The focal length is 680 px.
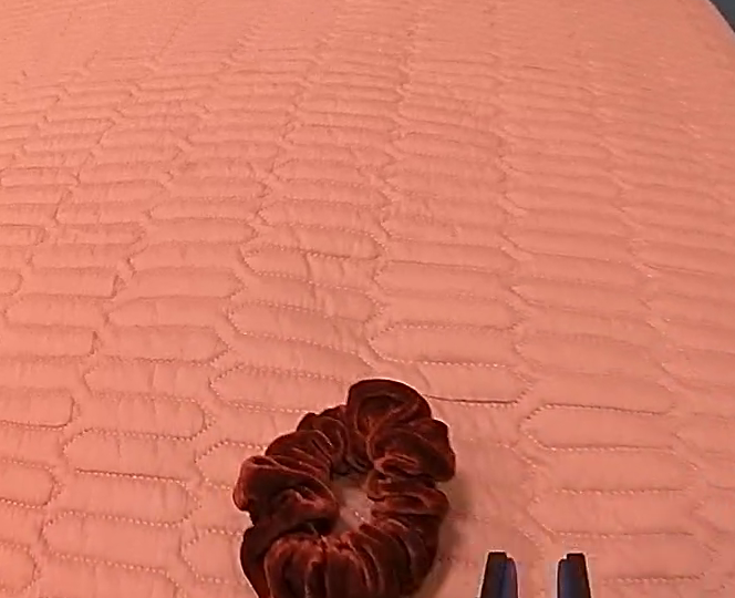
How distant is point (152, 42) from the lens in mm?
528

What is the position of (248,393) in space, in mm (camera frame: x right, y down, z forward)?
(-47, 35, 262)

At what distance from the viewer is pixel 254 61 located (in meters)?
0.480

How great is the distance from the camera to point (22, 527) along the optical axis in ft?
0.737

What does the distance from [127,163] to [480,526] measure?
29.8cm

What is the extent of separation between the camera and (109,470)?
0.241 metres

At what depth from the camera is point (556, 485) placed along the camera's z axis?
225mm

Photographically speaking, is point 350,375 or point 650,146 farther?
point 650,146

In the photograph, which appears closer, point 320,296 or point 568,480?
point 568,480

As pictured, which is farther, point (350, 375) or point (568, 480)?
point (350, 375)

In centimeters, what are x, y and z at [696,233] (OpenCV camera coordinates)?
(16.7, -3.8, 32.3)

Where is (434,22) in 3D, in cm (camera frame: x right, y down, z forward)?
(4.3, -22.4, 52.1)

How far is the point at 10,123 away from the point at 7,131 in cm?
1.2

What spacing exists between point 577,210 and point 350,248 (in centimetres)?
11.7

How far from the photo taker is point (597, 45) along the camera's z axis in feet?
1.628

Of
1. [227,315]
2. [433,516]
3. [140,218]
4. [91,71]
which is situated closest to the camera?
[433,516]

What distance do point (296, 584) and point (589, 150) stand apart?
0.296m

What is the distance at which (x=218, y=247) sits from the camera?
0.327 meters

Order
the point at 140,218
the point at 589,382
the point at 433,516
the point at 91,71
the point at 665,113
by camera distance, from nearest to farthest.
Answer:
1. the point at 433,516
2. the point at 589,382
3. the point at 140,218
4. the point at 665,113
5. the point at 91,71

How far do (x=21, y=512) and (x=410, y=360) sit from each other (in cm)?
16.6

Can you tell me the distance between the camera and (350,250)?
0.319m

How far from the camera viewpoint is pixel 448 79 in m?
0.445
